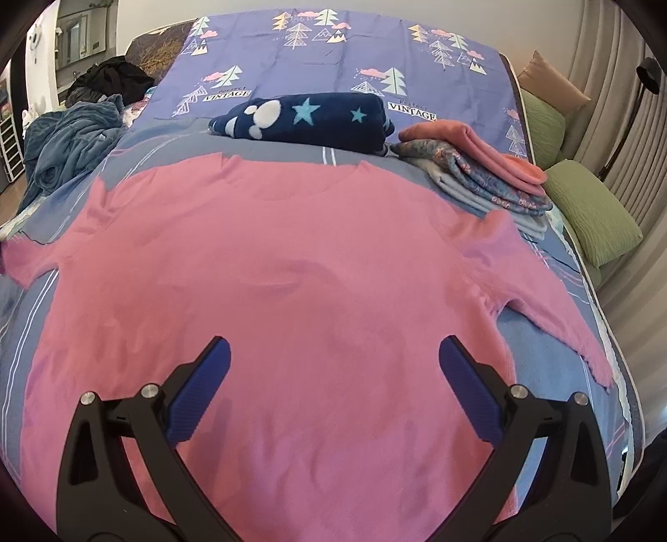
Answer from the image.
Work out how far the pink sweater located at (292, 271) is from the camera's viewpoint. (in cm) Roughly 18.8 cm from the viewpoint.
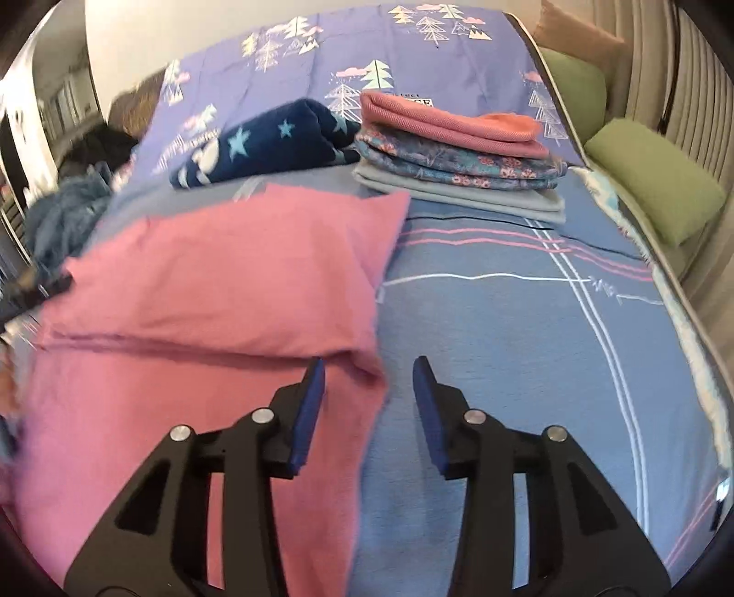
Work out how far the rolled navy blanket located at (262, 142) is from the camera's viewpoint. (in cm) Roughly 35.2 cm from the viewpoint.
